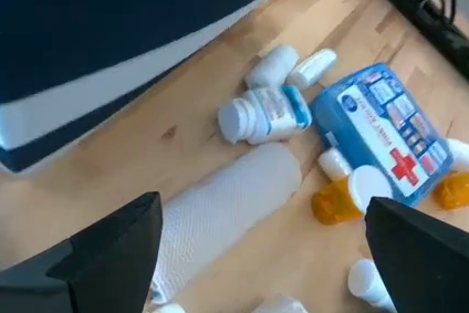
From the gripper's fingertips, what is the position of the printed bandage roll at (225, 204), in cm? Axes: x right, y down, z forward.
-1.6, 2.8, 17.9
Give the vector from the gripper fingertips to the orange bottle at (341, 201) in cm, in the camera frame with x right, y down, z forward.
9.8, 3.6, 24.5
